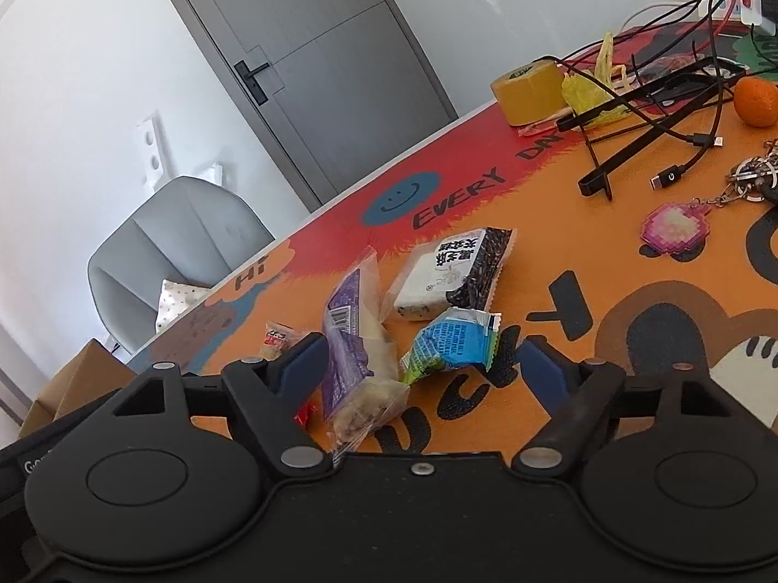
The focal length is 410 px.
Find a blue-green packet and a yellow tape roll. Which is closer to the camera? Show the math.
Blue-green packet: at (463, 336), depth: about 18.8 cm
Yellow tape roll: at (527, 93), depth: about 38.9 cm
Compare the depths: 18.8 < 38.9
Closer to the camera: blue-green packet
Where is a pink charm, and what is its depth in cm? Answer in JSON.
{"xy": [672, 228], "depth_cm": 19.8}
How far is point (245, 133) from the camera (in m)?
1.677
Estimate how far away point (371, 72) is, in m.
1.754
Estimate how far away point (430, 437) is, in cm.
17.9
